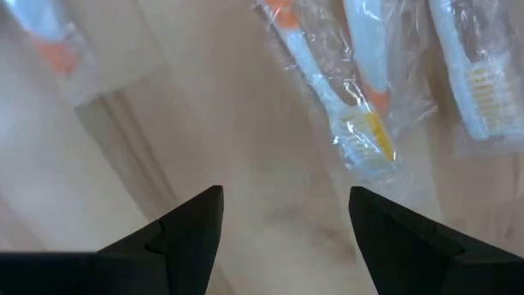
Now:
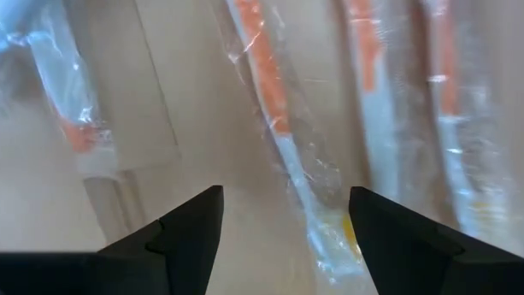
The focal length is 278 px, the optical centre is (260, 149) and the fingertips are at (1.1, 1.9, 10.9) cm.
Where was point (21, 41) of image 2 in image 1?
out of view
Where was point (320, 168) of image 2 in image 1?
[338, 63]
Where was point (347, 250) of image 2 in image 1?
[378, 151]
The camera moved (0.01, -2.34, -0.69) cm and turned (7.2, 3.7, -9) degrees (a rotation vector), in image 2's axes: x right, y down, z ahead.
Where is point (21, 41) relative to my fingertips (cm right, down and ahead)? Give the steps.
Same point in image 1: out of view, so can't triangulate
Estimated depth: about 9.0 cm
Right of the camera = (x - centre x) * depth / focal length = (21 - 260) * 9.0 / 278 = -7.7 cm
Down from the camera = (y - centre y) * depth / focal length = (41 - 149) * 9.0 / 278 = -3.5 cm
Offset = (right, down, depth) - fingertips = (-7.7, -3.5, 9.0) - (1.1, 1.9, 10.9) = (-8.8, -5.4, -1.9) cm
Is that point where the fingertips would close? no
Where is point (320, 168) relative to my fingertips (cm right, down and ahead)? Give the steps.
Same point in image 1: (338, 63)
Lens distortion: small
Without the rotation = (338, 63) rotated by (-7.2, -3.7, 9) degrees = (326, 112)
Parallax in y = 112 - 168 = -56 px
Pixels from centre = 112 - 149 = -37 px
Depth = (focal length * move down - pixels from centre * move ahead) / parallax = (278 * (-2.34) - (-37) * (-0.69)) / (-56) = (-650.52 - 25.53) / (-56) = -676.05 / (-56) = 12.1 cm
Right of the camera = (x - centre x) * depth / focal length = (320 - 260) * 12.1 / 278 = 2.6 cm
Down from the camera = (y - centre y) * depth / focal length = (168 - 149) * 12.1 / 278 = 0.8 cm
Offset = (right, down, depth) - fingertips = (2.6, 0.8, 12.1) - (1.1, 1.9, 10.9) = (1.5, -1.1, 1.2) cm
Is that point where the fingertips would close? maybe
